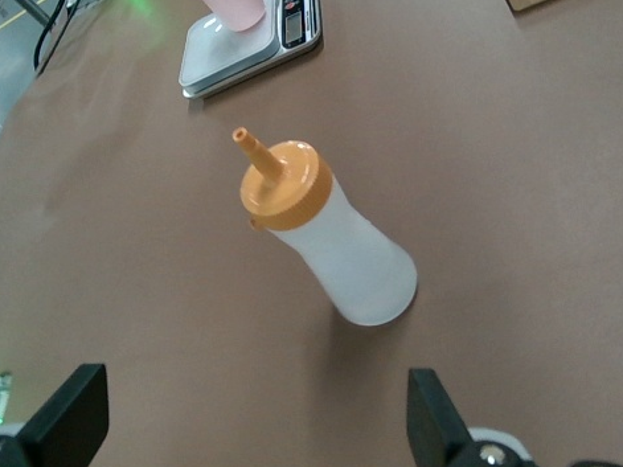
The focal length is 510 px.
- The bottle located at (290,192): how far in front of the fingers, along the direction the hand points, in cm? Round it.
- Looks like 11 centimeters.
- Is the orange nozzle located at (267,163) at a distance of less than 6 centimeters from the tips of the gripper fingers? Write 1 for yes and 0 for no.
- 0
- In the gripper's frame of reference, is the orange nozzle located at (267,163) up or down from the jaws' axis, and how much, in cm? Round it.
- Go 6 centimeters up.
